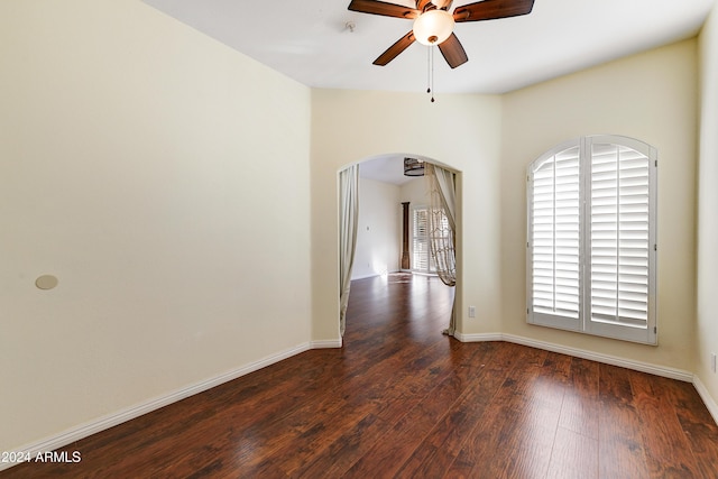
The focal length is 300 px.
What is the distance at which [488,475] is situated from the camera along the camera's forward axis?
160 centimetres

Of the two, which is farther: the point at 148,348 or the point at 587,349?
the point at 587,349

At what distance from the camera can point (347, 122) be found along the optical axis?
339 centimetres

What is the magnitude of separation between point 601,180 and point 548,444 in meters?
2.43

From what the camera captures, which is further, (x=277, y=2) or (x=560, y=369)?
(x=560, y=369)

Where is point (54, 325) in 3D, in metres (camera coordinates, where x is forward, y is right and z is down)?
(1.83, -1.88, 0.53)

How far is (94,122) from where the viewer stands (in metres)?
1.96

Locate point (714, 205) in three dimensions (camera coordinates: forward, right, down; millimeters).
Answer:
(2107, 2525, -239)

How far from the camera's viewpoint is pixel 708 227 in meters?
2.22

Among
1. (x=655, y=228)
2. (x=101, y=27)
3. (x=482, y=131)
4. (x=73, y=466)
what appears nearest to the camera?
(x=73, y=466)

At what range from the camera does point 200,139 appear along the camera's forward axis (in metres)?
2.50

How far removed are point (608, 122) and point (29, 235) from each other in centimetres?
462

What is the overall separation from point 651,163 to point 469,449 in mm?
2888

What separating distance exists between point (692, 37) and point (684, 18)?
14.9 inches

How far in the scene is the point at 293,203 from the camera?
3.25 meters

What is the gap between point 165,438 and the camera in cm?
193

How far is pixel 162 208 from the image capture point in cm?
227

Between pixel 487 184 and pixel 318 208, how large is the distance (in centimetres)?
204

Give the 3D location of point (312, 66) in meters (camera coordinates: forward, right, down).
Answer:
(2.95, -0.46, -1.72)

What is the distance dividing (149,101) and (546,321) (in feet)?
13.9

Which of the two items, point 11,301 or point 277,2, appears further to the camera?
point 277,2

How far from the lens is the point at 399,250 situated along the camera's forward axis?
10.6 metres

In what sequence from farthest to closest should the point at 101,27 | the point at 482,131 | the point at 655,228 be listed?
the point at 482,131 → the point at 655,228 → the point at 101,27
